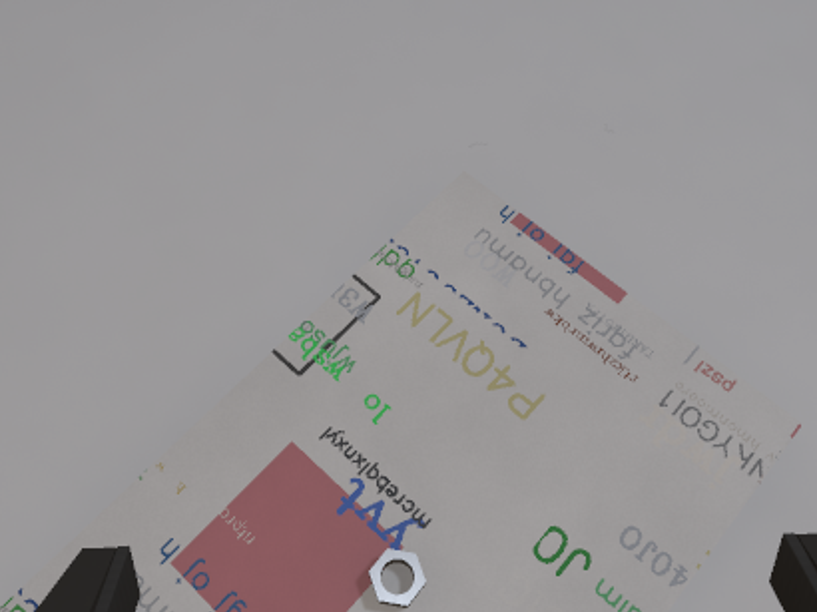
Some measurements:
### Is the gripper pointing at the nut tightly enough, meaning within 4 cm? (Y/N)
N.

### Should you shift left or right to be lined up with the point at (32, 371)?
Left.

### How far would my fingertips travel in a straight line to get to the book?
Approx. 9.8 cm.

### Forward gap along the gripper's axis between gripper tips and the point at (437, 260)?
Approx. 13.6 cm.

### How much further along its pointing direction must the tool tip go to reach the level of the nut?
Approx. 5.7 cm.

